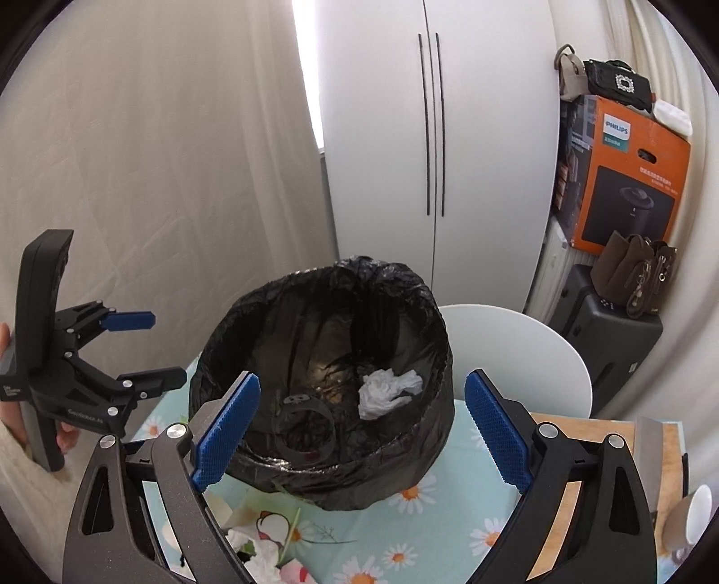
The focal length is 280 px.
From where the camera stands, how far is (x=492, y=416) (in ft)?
0.28

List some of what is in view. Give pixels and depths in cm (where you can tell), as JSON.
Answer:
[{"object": "crumpled white tissue", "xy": [387, 393], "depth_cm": 31.7}, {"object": "white chair", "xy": [530, 355], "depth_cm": 37.6}, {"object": "black bag", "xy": [432, 310], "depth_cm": 25.9}, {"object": "dark suitcase", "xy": [602, 333]}, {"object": "clear plastic cup", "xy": [306, 422]}]

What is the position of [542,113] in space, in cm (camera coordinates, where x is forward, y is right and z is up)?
(67.6, 68.0, 68.5)

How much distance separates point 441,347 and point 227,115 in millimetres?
836

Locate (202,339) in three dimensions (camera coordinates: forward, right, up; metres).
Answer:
(0.731, -0.466, -0.123)

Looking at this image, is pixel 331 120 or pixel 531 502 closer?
pixel 531 502

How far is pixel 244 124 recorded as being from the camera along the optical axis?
2.257 ft

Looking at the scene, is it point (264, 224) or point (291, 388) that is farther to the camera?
point (264, 224)

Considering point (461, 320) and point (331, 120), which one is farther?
point (331, 120)

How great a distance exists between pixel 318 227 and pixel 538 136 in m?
1.04

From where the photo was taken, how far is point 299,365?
389 mm

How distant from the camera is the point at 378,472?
0.16 metres

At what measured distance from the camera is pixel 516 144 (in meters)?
0.81

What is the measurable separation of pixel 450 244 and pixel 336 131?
717 mm

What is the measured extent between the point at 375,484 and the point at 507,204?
1128 mm

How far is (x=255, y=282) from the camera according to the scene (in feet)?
2.99

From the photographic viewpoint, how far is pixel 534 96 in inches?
25.53

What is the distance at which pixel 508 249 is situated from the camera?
108.5cm
